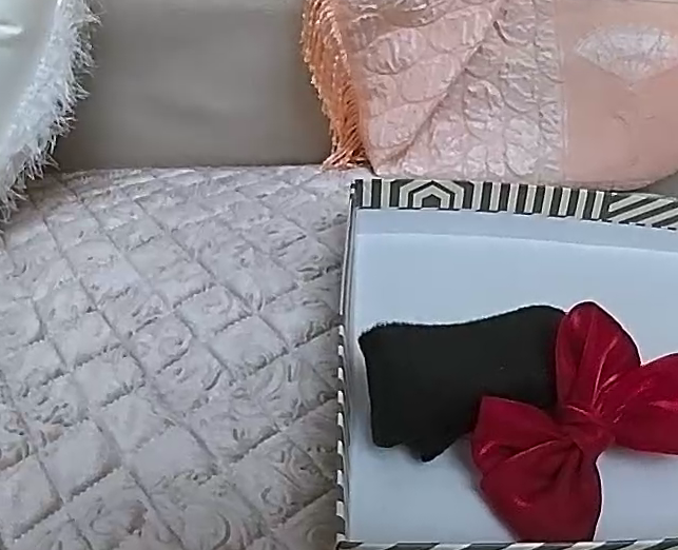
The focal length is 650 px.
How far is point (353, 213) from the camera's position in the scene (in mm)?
338

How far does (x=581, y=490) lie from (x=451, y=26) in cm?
31.1

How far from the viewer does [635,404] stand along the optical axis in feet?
0.76

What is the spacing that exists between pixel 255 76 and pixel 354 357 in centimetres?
27.8

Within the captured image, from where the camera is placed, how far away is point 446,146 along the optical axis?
0.45 meters

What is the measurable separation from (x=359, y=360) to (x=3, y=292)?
224 millimetres

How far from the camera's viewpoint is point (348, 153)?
0.47 metres

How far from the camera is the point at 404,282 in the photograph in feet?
1.10

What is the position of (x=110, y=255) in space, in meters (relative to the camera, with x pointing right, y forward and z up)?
(-0.138, 0.378, 0.017)

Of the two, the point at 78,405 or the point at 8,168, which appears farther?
the point at 8,168

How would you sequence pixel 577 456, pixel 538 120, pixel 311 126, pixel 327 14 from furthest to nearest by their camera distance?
1. pixel 311 126
2. pixel 538 120
3. pixel 327 14
4. pixel 577 456

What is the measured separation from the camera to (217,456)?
251 millimetres

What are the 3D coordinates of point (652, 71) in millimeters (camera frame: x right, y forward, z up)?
(199, 385, 147)

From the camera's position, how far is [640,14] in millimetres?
379

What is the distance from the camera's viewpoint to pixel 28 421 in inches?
10.69

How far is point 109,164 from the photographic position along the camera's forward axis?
0.53m

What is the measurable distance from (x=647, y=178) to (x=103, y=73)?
414 millimetres

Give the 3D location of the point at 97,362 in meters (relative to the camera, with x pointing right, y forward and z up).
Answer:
(-0.119, 0.302, -0.038)

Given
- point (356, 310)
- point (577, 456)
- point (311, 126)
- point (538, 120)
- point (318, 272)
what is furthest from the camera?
point (311, 126)

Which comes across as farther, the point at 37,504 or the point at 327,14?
the point at 327,14

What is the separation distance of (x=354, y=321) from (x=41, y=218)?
254 mm

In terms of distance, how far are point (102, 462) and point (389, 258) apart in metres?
0.18

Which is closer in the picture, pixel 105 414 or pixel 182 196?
pixel 105 414
